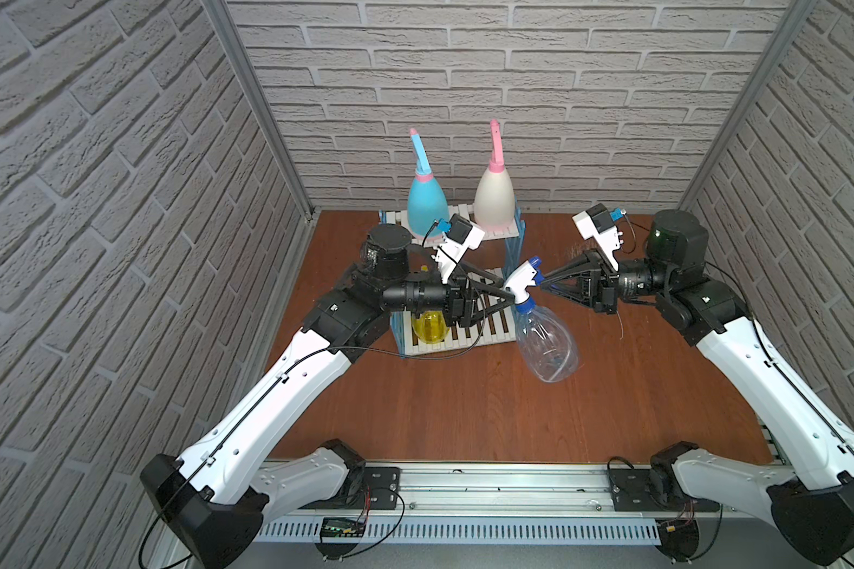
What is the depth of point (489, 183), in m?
0.741
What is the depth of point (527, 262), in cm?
58.2
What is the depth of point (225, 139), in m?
0.860
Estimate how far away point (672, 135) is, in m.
1.060
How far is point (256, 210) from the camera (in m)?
0.988
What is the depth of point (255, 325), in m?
0.998
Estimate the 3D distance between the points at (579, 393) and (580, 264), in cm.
42.6
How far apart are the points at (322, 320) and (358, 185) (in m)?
0.790
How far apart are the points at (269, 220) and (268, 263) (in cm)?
11.7
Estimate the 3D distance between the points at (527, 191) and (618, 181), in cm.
27.5
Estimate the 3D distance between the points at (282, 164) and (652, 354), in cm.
109.4
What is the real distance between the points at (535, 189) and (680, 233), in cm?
73.0
